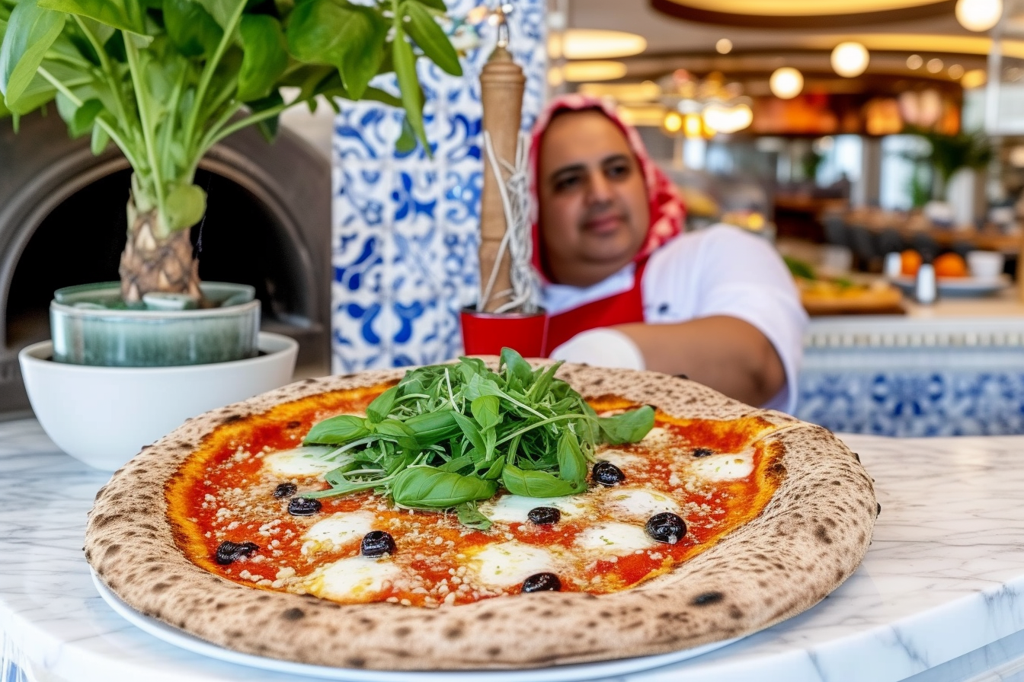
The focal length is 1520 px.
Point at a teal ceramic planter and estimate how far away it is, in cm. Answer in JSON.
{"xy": [152, 327], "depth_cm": 87.2}
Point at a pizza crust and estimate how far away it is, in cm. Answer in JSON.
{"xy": [521, 623], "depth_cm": 59.9}
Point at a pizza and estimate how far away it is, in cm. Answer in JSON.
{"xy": [484, 553], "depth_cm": 67.8}
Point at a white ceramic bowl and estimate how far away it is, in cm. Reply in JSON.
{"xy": [139, 398], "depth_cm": 85.3}
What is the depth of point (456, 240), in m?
1.229
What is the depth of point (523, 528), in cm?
70.8
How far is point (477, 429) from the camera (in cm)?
72.8
